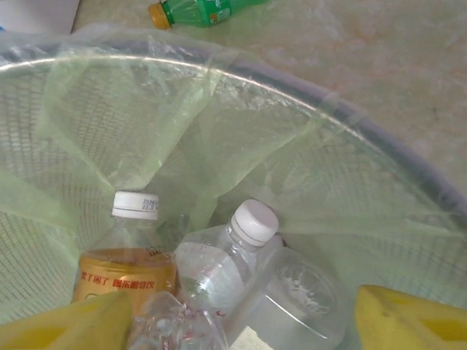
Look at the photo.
(1) Does the direction the gripper faces take it within 27 mm of the bin at pixel x=336, y=106? Yes or no?
Solution: No.
(2) Is the green bottle at pixel x=200, y=10 leftward or rightward of the gripper?
Solution: Left.
(3) Tool tip moves 500 mm along its heading. Still short of the green bottle at pixel x=200, y=10 afterwards? Yes or no?
Solution: No.
(4) How much approach distance remains between the fingertips and the bin at pixel x=336, y=106?
Solution: 21 mm.
(5) Estimate the vertical offset, in the end effector's frame, from the end-effector axis to the green bottle at pixel x=200, y=10.
Solution: 110 mm up.
